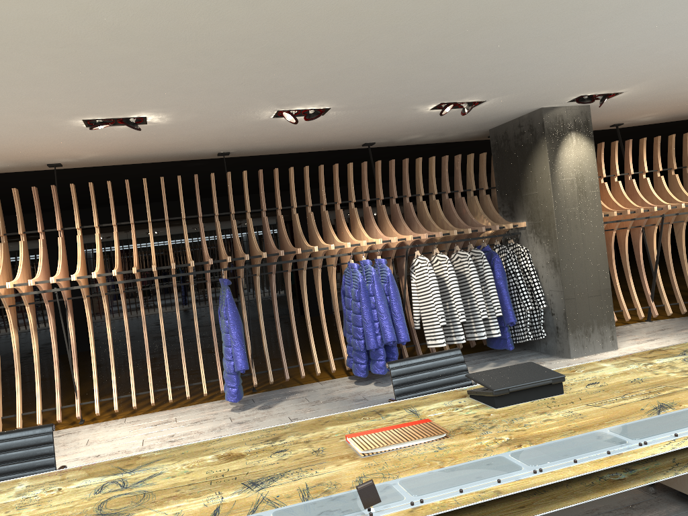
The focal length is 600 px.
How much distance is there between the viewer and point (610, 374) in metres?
2.92

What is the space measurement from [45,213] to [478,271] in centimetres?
931

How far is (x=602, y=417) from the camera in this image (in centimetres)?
231

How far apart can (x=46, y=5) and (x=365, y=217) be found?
5.03 m

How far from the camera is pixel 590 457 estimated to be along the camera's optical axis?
6.37 feet

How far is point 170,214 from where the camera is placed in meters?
12.8

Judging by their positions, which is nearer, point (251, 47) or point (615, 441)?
point (615, 441)

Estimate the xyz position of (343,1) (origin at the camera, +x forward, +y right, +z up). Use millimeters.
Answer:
(3055, -2, 1265)

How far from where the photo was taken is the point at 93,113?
4.64 metres

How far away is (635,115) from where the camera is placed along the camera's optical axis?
307 inches

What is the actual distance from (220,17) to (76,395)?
462 centimetres

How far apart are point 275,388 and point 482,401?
452cm

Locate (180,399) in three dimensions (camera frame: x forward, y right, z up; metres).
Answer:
(6.87, -1.89, -1.75)

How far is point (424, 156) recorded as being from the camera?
10362mm

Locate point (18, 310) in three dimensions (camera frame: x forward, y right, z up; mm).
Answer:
(12261, -6700, -1282)

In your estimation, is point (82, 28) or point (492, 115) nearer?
point (82, 28)

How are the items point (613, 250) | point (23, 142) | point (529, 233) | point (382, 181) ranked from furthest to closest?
1. point (382, 181)
2. point (613, 250)
3. point (529, 233)
4. point (23, 142)

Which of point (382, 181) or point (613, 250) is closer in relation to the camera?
point (613, 250)

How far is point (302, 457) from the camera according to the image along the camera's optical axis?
2265 mm

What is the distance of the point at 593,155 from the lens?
6702 mm

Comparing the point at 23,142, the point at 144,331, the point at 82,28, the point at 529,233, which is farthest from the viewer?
the point at 529,233

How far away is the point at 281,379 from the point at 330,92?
385 cm

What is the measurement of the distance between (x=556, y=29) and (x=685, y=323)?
215 inches
